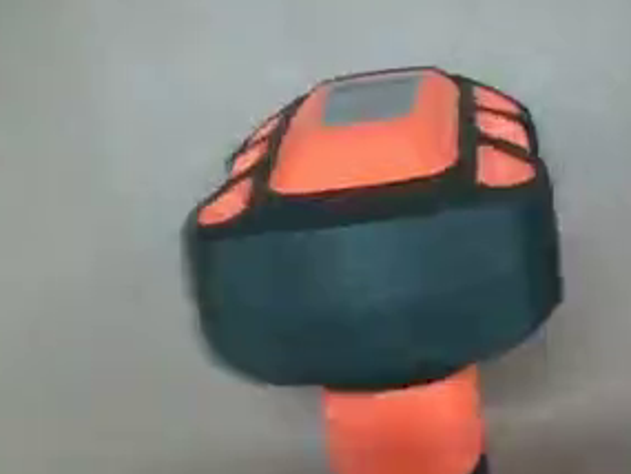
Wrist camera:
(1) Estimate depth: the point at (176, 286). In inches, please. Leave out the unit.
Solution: 9.5
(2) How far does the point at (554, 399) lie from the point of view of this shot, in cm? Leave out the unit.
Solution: 22.2
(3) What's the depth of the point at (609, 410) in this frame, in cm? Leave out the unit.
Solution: 21.9
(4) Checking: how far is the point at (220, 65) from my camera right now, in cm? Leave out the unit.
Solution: 24.1
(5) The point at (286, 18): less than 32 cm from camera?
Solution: yep
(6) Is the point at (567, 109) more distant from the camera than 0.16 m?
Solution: yep
